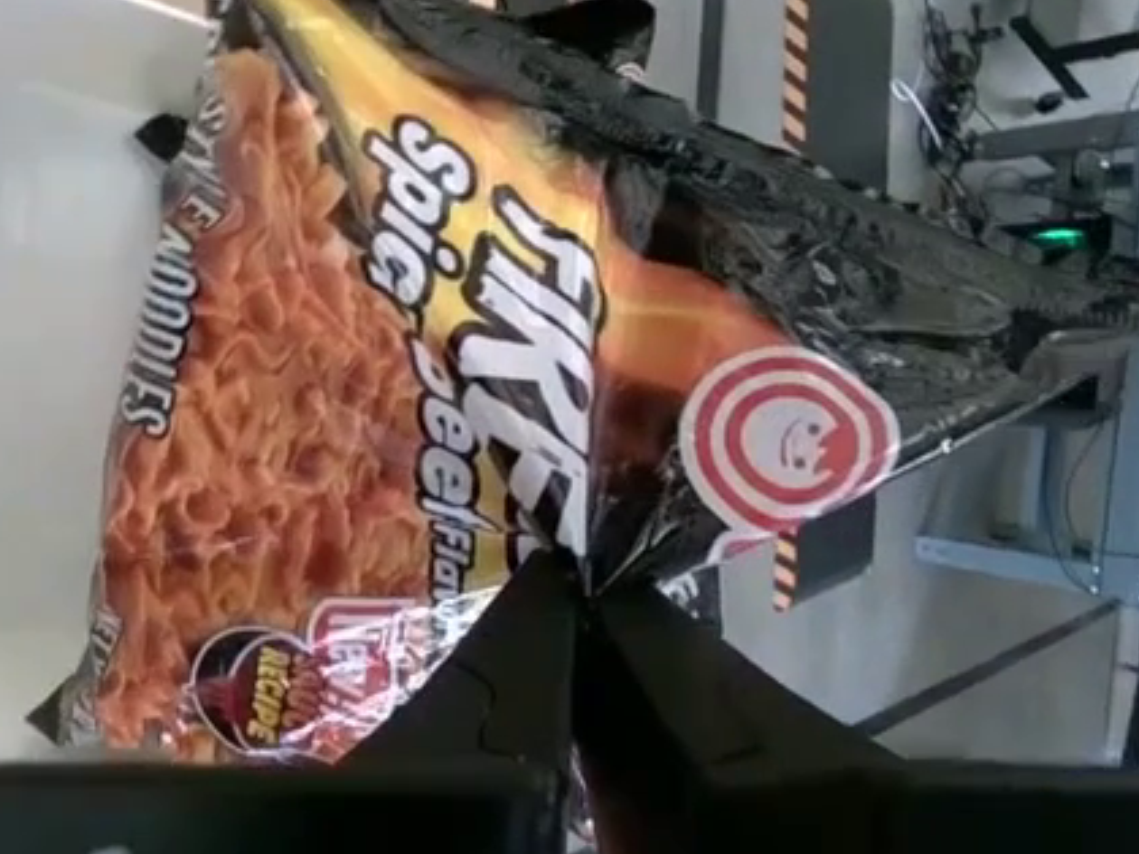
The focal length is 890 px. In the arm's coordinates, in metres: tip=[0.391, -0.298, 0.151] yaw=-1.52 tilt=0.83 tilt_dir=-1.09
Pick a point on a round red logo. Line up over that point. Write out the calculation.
Round red logo: pixel (787, 440)
Going straight down, the gripper lands at: (113, 490)
Error right in the picture ≈ 0.006 m
Error up in the picture ≈ 0.019 m
Picture right, in the arm's axes = (cos(yaw), sin(yaw)) = (cos(-1.52), sin(-1.52)) = (0.051, -0.999)
Picture up, in the arm's axes = (-sin(yaw), cos(yaw)) = (0.999, 0.051)
Move = error right × picture right + error up × picture up = 0.006 × (0.051, -0.999) + 0.019 × (0.999, 0.051) = (0.019, -0.005) m
New position = tip + move = (0.391, -0.298) + (0.019, -0.005) = (0.410, -0.303) m
Length of the move = √(0.019² + (-0.005)²) = 0.01965 m
Lined up before the move (within 0.02 m)? 0.01965 < 0.02, so yes
